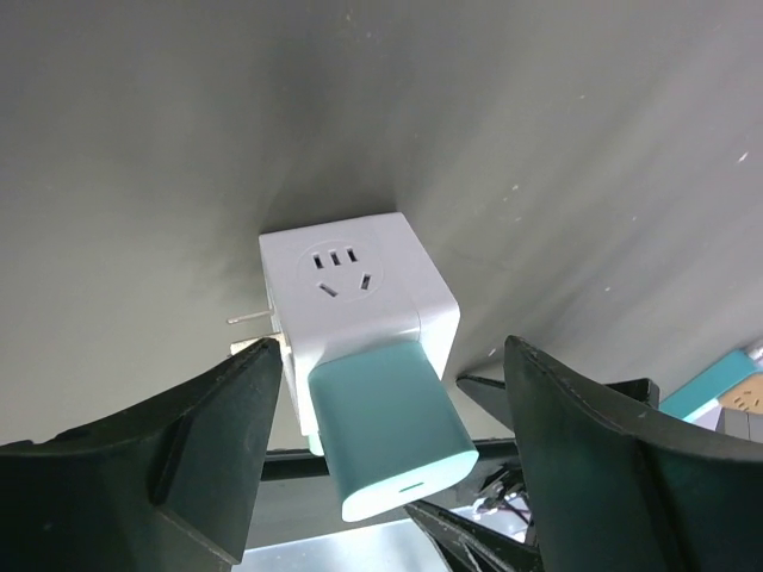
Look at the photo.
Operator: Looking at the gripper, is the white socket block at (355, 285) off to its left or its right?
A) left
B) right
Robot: A) left
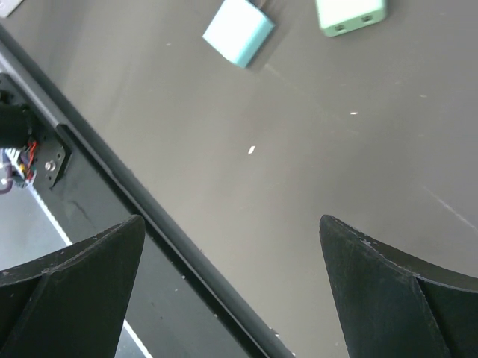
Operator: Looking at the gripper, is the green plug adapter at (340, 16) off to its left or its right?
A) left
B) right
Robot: B) right
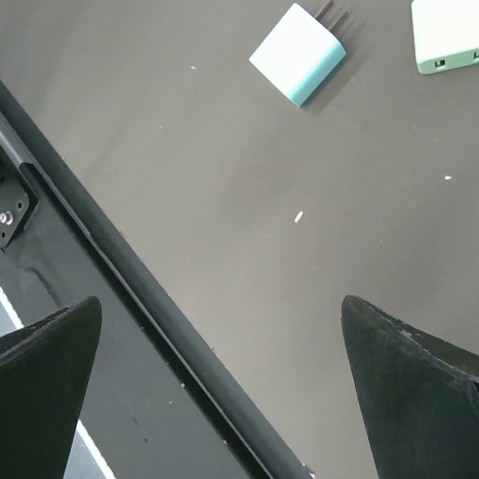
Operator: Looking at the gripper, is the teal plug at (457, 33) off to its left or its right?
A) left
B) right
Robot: B) right
